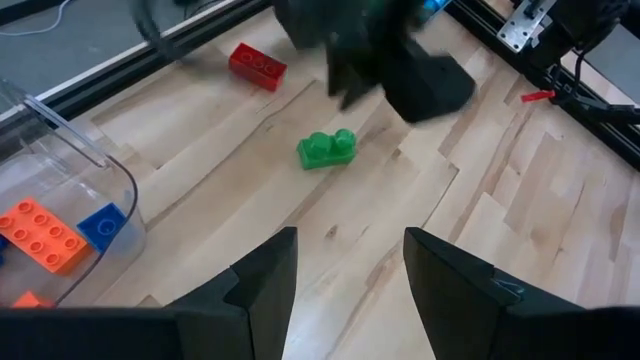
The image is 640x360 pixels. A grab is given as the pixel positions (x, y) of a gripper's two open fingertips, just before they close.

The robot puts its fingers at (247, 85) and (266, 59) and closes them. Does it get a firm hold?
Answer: Yes

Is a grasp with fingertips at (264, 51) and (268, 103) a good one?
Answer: Yes

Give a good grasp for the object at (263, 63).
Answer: [[214, 75], [257, 46]]

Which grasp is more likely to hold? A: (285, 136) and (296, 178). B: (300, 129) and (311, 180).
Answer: B

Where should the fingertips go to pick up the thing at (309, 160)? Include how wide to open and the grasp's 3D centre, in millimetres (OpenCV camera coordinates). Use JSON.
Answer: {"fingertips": [[292, 138], [359, 162]], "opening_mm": 87, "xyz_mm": [4, -39, 394]}

